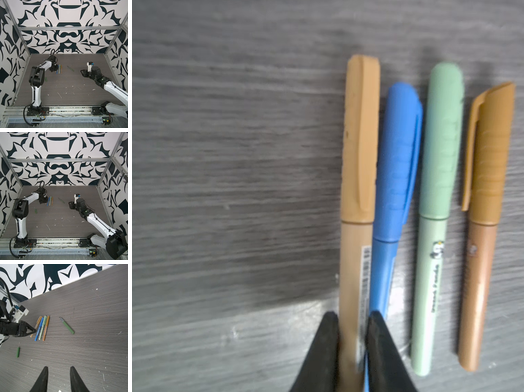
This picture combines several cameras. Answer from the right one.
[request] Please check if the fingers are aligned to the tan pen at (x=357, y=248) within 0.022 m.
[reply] No
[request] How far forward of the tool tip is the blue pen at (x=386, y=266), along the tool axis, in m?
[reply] Around 0.013 m
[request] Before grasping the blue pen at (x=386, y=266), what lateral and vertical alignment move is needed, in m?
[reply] Right 0.016 m, up 0.019 m
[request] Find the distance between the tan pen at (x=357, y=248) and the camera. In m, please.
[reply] Around 0.082 m
